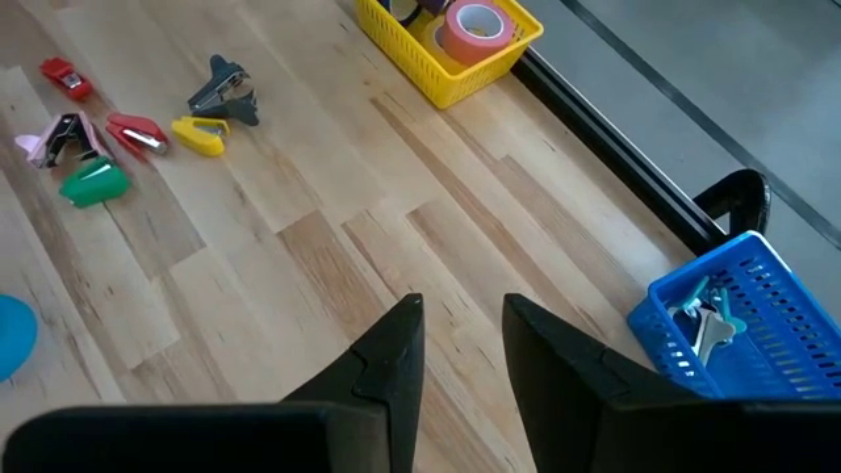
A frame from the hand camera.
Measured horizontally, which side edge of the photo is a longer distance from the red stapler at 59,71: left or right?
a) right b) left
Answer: a
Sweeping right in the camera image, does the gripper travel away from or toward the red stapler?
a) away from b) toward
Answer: a
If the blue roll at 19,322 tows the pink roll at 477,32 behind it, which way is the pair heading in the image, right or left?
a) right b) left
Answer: b
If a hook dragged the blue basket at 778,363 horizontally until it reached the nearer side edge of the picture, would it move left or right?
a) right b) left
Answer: a
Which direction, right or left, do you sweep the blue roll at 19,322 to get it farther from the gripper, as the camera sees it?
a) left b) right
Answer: a
